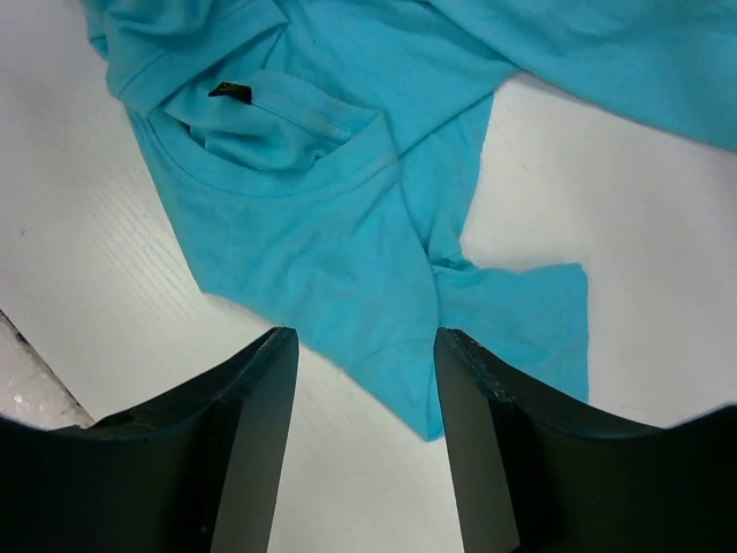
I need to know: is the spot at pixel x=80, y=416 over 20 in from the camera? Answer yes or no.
no
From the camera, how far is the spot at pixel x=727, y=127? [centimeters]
27.6 cm
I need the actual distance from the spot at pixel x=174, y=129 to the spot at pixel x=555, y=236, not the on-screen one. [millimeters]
235 mm
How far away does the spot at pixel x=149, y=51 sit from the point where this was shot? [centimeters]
23.5 cm
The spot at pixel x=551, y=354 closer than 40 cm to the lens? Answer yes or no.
yes
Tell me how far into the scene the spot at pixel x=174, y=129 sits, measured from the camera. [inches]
9.9 in
